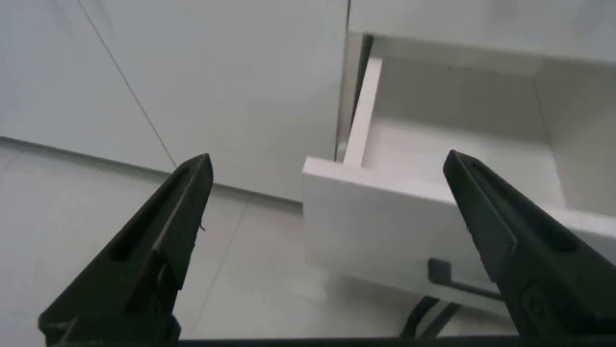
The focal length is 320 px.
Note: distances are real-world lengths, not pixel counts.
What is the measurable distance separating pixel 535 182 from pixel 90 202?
0.97 metres

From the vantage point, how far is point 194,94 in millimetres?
509

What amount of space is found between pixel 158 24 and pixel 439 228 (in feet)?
1.41

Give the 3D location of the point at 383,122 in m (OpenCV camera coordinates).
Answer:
(0.128, -0.089, 0.519)

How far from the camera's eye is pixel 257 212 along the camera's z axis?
31.50 inches

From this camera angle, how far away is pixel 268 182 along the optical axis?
645 millimetres

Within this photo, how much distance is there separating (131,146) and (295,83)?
17.06 inches

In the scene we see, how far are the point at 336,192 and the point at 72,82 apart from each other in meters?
0.56

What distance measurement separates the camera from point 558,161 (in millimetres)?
467

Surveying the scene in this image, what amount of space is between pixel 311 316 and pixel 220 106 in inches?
18.00

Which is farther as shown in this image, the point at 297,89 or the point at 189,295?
the point at 189,295

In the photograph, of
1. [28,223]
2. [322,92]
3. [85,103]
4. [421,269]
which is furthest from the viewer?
[28,223]

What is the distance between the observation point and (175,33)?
1.405 ft

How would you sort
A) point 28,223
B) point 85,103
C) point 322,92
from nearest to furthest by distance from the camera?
point 322,92, point 85,103, point 28,223

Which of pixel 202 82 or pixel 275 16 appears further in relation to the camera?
pixel 202 82

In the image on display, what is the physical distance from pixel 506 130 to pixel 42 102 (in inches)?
34.54

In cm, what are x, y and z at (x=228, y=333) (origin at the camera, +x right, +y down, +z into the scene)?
(-15.9, 32.2, 64.9)

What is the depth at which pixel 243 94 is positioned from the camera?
18.98 inches

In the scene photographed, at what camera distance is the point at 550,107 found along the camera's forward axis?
1.704 ft

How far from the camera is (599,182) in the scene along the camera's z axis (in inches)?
15.70

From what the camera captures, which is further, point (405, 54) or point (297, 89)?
point (405, 54)

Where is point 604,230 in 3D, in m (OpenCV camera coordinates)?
(0.215, 0.039, 0.224)

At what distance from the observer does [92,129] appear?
2.187ft
